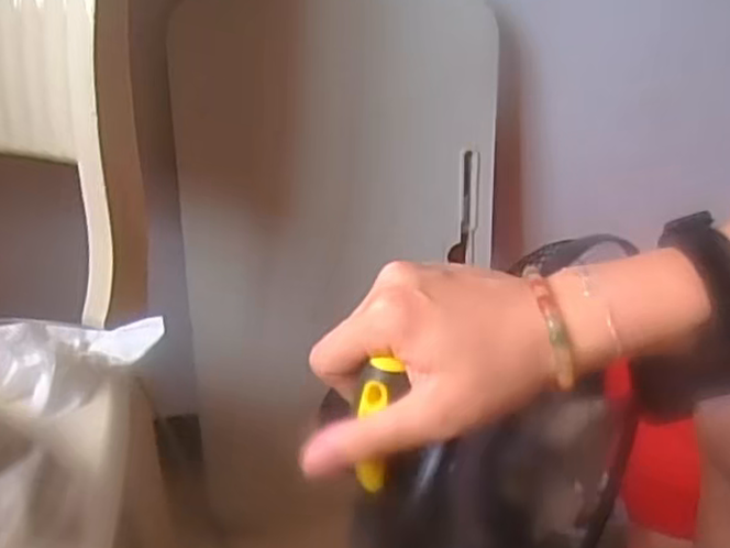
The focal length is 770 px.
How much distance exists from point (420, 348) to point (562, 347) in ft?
0.204

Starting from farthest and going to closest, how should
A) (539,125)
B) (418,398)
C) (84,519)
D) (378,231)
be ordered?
(378,231), (539,125), (84,519), (418,398)

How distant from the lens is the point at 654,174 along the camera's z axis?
803 mm

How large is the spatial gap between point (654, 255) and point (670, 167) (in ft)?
1.604

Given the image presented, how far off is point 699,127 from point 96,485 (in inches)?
24.24

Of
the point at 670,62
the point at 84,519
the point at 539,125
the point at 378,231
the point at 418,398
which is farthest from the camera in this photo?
the point at 378,231

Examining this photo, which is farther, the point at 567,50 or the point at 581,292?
the point at 567,50

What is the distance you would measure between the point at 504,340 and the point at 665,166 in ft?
1.772

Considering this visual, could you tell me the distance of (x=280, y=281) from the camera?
39.47 inches

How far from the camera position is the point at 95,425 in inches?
21.93

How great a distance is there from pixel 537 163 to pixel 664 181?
0.142 meters

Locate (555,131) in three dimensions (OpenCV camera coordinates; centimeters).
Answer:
(20.5, -15.3, 82.4)

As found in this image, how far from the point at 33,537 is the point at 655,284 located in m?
0.349

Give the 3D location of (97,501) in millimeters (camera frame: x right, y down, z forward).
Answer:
(-163, 138, 478)

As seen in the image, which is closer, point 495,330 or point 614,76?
point 495,330

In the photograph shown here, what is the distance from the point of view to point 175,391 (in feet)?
3.443

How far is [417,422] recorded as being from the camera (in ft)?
1.075

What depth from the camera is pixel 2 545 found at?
1.392 ft

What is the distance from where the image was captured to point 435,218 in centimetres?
100.0

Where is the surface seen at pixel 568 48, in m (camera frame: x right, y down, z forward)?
(0.194, -0.214, 0.730)

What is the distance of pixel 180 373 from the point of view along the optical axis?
3.394 ft

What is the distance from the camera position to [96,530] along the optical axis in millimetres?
464
